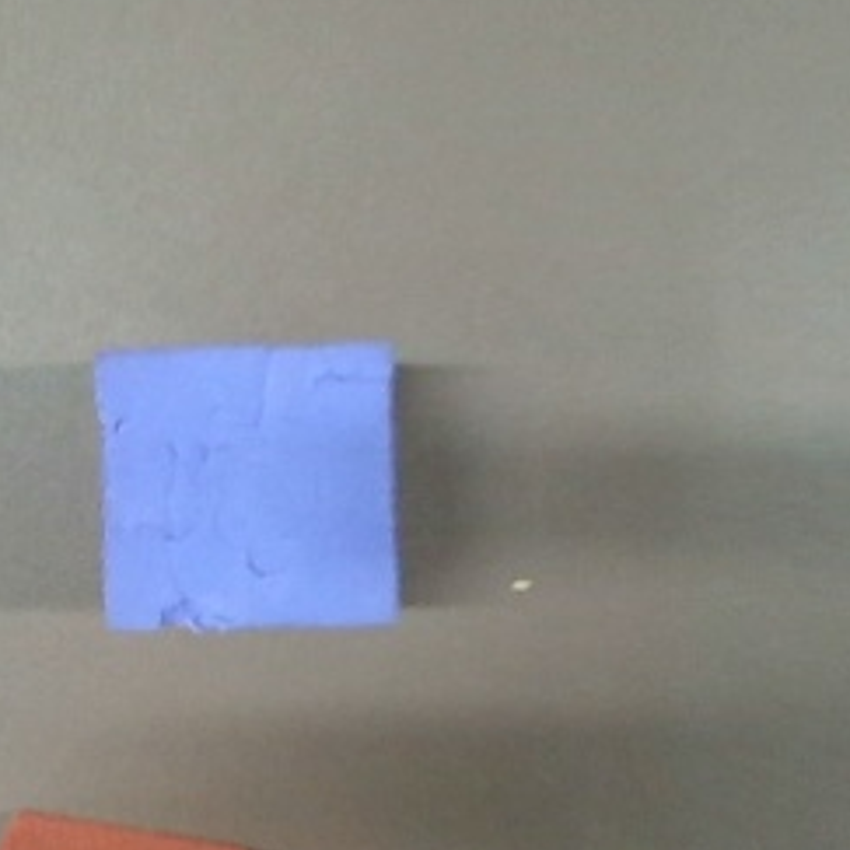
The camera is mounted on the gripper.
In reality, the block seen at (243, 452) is 6.0 centimeters wide.
